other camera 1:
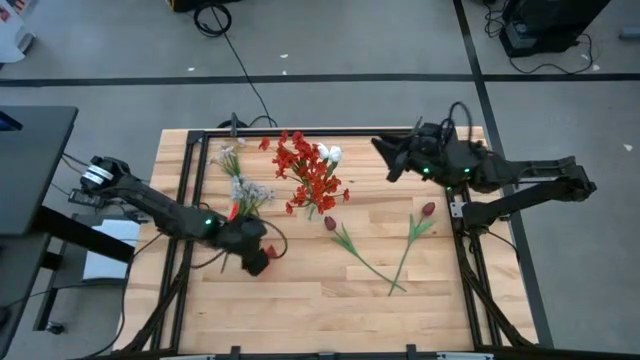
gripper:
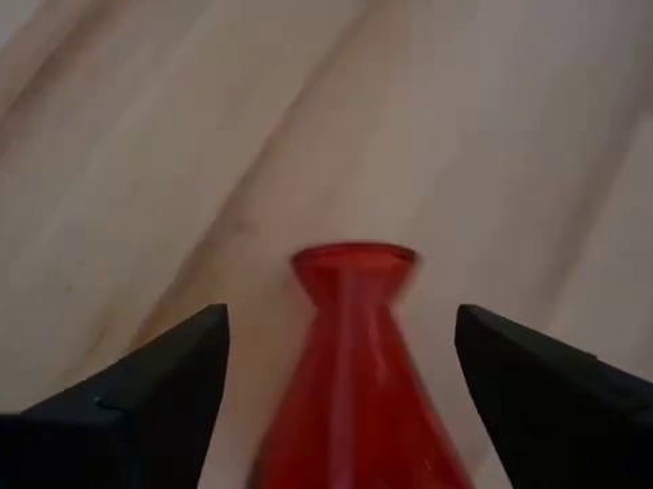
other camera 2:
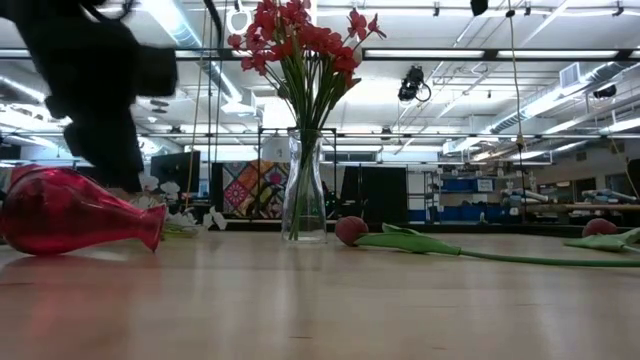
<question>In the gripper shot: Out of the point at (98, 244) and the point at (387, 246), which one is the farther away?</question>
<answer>The point at (387, 246)</answer>
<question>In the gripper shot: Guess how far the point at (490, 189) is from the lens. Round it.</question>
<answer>19 cm</answer>
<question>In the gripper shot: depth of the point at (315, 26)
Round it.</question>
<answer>18 cm</answer>
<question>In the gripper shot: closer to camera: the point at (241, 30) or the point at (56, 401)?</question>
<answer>The point at (56, 401)</answer>
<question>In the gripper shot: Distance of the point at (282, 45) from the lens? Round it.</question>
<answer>18 cm</answer>
